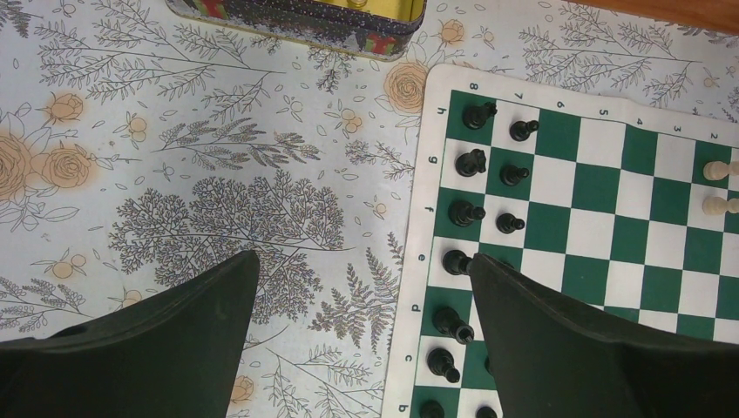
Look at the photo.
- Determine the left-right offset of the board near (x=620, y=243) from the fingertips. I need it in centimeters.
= 20.4 to the right
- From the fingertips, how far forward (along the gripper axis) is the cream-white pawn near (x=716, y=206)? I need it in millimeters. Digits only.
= 120
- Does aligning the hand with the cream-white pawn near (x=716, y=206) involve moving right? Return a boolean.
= true
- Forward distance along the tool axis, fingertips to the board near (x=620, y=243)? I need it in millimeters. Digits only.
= 94
